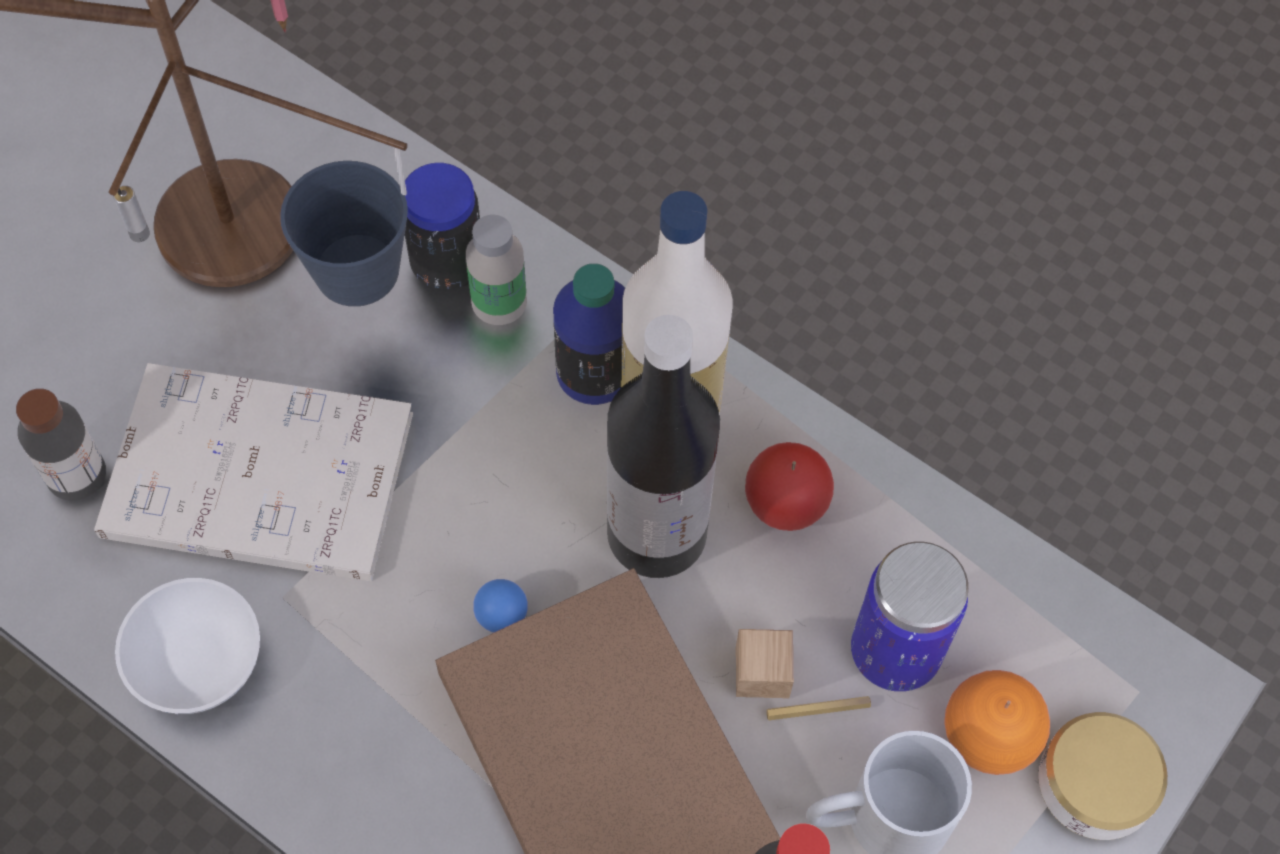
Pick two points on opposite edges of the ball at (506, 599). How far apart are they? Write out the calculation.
Physical size ≈ 3.8 cm
Endpoints: (475, 614), (523, 592)
Size in pixels = √((523 − 475)² + (614 − 592)²) = 53 px
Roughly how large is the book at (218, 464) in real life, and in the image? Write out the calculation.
Physical size ≈ 21.3 cm
Endpoints: (120, 449), (393, 492)
Size in pixels = √((393 − 120)² + (492 − 449)²) = 276 px
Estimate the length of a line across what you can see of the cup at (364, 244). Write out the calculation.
Physical size ≈ 10.3 cm
Endpoints: (314, 169), (392, 287)
Size in pixels = √((392 − 314)² + (287 − 169)²) = 141 px
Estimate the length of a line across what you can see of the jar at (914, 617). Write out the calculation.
Physical size ≈ 6.5 cm
Endpoints: (863, 601), (955, 631)
Size in pixels = √((955 − 863)² + (631 − 601)²) = 97 px
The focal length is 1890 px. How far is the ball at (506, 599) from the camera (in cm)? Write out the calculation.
Distance = focal length × physical size / size in pixels = 1890 × 3.8 / 53 = 135.5 cm
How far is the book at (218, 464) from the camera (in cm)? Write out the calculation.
Distance = focal length × physical size / size in pixels = 1890 × 21.3 / 276 = 145.9 cm
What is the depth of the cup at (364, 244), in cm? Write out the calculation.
Distance = focal length × physical size / size in pixels = 1890 × 10.3 / 141 = 138.1 cm
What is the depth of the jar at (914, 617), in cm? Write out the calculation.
Distance = focal length × physical size / size in pixels = 1890 × 6.5 / 97 = 126.6 cm
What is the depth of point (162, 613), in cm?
138.2
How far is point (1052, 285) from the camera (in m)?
2.42
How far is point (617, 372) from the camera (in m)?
1.45
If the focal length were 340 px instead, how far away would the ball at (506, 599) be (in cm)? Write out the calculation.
Distance = focal length × physical size / size in pixels = 340 × 3.8 / 53 = 24.4 cm
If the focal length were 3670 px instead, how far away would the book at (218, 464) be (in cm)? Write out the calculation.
Distance = focal length × physical size / size in pixels = 3670 × 21.3 / 276 = 283.2 cm
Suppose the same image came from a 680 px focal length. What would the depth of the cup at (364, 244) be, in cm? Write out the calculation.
Distance = focal length × physical size / size in pixels = 680 × 10.3 / 141 = 49.7 cm
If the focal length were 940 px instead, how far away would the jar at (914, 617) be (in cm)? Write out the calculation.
Distance = focal length × physical size / size in pixels = 940 × 6.5 / 97 = 63.0 cm
